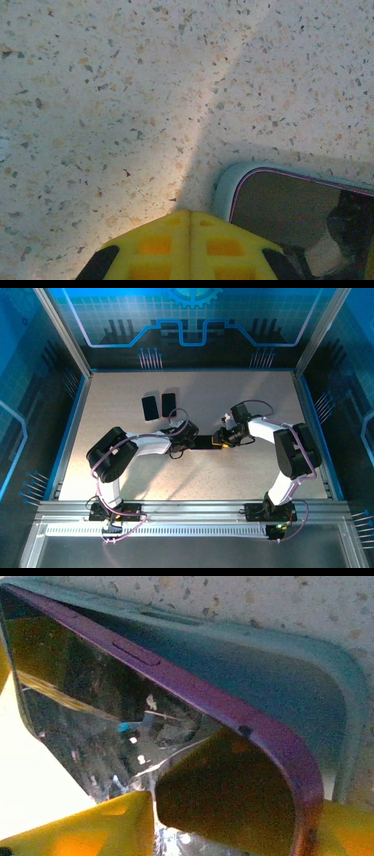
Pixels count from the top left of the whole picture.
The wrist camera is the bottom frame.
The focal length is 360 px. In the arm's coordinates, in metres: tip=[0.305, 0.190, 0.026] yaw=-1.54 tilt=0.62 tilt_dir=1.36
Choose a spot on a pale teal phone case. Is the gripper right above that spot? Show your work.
Pale teal phone case: pixel (285, 674)
Where the gripper would land: (218, 810)
Offset right in the image ~ 0.011 m
Offset up in the image ~ 0.036 m
Image right, in the arm's axes = (cos(yaw), sin(yaw)) = (cos(-1.54), sin(-1.54)) = (0.031, -1.000)
Image up, in the arm's axes = (-sin(yaw), cos(yaw)) = (1.000, 0.031)
Move = offset right * image right + offset up * image up = 0.011 * (0.031, -1.000) + 0.036 * (1.000, 0.031) = (0.036, -0.010) m
New position = tip + move = (0.305, 0.190) + (0.036, -0.010) = (0.341, 0.180) m
Length of the move = sqrt(0.036**2 + (-0.010)**2) = 0.037 m
Lined up (within 0.02 m)? 0.037 >= 0.02, so no
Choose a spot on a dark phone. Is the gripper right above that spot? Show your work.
Dark phone: pixel (93, 682)
Where the gripper would land: (218, 810)
Offset right in the image ~ -0.050 m
Offset up in the image ~ 0.025 m
Image right, in the arm's axes = (cos(yaw), sin(yaw)) = (cos(-1.54), sin(-1.54)) = (0.031, -1.000)
Image up, in the arm's axes = (-sin(yaw), cos(yaw)) = (1.000, 0.031)
Move = offset right * image right + offset up * image up = -0.050 * (0.031, -1.000) + 0.025 * (1.000, 0.031) = (0.023, 0.051) m
New position = tip + move = (0.305, 0.190) + (0.023, 0.051) = (0.328, 0.241) m
Length of the move = sqrt(0.023**2 + 0.051**2) = 0.056 m
Lined up (within 0.02 m)? 0.056 >= 0.02, so no
